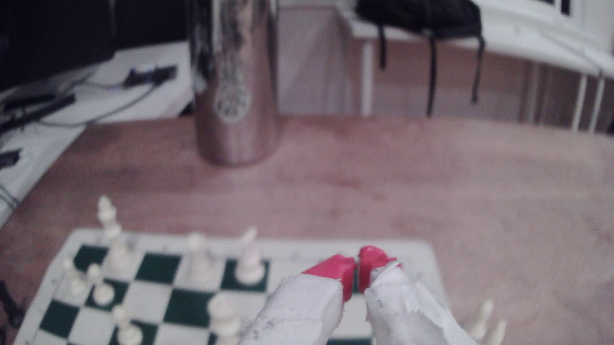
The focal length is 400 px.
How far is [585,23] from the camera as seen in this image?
1.175 m

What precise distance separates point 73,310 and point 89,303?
14mm

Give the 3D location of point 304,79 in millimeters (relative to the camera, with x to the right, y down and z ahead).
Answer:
(-58, -332, 1255)

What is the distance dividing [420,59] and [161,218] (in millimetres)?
1094

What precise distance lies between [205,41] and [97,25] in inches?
11.65

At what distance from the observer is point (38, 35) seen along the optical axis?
0.397 meters

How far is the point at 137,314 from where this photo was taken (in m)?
0.189

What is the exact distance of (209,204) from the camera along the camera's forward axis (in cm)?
27.7

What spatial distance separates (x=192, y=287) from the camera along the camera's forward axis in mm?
210

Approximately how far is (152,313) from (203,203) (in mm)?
104

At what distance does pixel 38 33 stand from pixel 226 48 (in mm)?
410

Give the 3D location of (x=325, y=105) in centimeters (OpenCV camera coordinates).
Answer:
(1.0, -24.9, 130.0)

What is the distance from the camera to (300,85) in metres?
1.269

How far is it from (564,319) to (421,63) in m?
1.117

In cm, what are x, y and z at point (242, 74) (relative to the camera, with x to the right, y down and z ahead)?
(-5.9, -7.9, 28.0)

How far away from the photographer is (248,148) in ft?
1.013

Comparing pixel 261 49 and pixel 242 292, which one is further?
pixel 261 49

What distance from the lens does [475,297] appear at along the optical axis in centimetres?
20.7

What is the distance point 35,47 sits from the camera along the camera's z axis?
0.404m
